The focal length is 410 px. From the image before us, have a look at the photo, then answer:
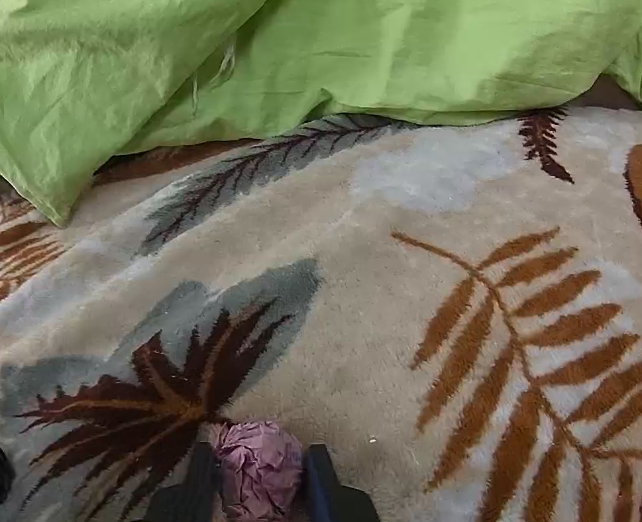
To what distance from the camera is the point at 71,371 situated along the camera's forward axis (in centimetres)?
14.9

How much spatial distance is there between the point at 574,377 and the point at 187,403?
144 millimetres

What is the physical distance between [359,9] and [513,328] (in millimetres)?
228

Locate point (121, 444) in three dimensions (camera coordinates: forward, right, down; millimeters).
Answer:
(125, -73, 66)

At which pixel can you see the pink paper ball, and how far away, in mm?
(258, 477), 98 mm

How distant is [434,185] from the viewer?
208mm

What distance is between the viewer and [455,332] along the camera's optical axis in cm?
14.4

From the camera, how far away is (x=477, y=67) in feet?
0.789

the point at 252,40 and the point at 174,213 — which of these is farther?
the point at 252,40

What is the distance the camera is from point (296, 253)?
18.2cm

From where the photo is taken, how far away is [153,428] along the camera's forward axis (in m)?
0.129

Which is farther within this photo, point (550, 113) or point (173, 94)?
point (550, 113)

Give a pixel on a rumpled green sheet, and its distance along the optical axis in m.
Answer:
[264, 10], 0.241 m

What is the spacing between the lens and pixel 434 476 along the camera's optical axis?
0.108m

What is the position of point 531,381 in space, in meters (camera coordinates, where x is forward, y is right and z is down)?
(0.126, 0.076, 0.038)

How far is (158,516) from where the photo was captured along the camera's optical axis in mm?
74

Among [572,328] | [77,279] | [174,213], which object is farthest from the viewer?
[174,213]

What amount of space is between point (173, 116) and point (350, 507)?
9.91 inches

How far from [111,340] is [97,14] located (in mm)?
200
